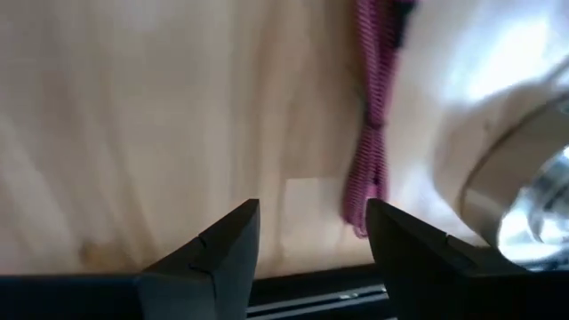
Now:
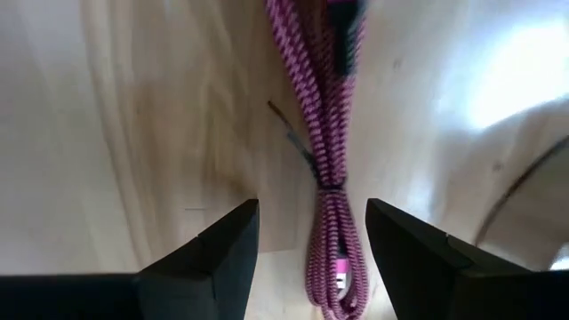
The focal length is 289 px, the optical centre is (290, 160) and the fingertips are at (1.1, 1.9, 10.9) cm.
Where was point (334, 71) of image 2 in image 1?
[392, 47]
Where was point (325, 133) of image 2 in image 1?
[379, 88]
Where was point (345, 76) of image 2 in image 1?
[398, 52]
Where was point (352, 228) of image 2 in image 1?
[385, 162]
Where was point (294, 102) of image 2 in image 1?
[362, 65]
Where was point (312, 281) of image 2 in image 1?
[347, 205]
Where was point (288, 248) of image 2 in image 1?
[332, 175]
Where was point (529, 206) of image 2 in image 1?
[510, 158]
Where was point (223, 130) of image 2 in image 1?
[309, 82]
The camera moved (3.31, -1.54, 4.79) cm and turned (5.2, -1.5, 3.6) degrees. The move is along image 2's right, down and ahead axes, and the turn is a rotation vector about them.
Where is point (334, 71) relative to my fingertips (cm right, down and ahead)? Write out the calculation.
Match in image 1: (392, 47)
Lens distortion: small
Without the rotation = (392, 47) rotated by (-5.2, 1.5, -3.6) degrees = (391, 69)
Shift in x = 391 - 334 = 57 px
Pixels from centre = 391 - 290 = 101 px
Depth = (focal length * move right - pixels from centre * move ahead) / shift = (289 * 3.31 - 101 * 4.79) / 57 = (956.59 - 483.79) / 57 = 472.8 / 57 = 8.3 cm
Right of the camera = (x - centre x) * depth / focal length = (334 - 290) * 8.3 / 289 = 1.3 cm
Down from the camera = (y - centre y) * depth / focal length = (71 - 160) * 8.3 / 289 = -2.6 cm
Offset = (right, down, depth) - fingertips = (1.3, -2.6, 8.3) - (1.1, 1.9, 10.9) = (0.2, -4.5, -2.6) cm
Between the fingers? no
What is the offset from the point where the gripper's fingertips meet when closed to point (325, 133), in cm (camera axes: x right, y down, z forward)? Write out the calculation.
Match in image 1: (379, 88)
Lens distortion: small
Without the rotation = (379, 88) rotated by (-5.2, 1.5, -3.6) degrees = (382, 109)
Shift in x = 382 - 325 = 57 px
Pixels from centre = 382 - 290 = 92 px
Depth = (focal length * move right - pixels from centre * move ahead) / shift = (289 * 3.31 - 92 * 4.79) / 57 = (956.59 - 440.68) / 57 = 515.91 / 57 = 9.1 cm
Right of the camera = (x - centre x) * depth / focal length = (325 - 290) * 9.1 / 289 = 1.1 cm
Down from the camera = (y - centre y) * depth / focal length = (133 - 160) * 9.1 / 289 = -0.9 cm
Offset = (right, down, depth) - fingertips = (1.1, -0.9, 9.1) - (1.1, 1.9, 10.9) = (0.0, -2.8, -1.8) cm
Between the fingers? no
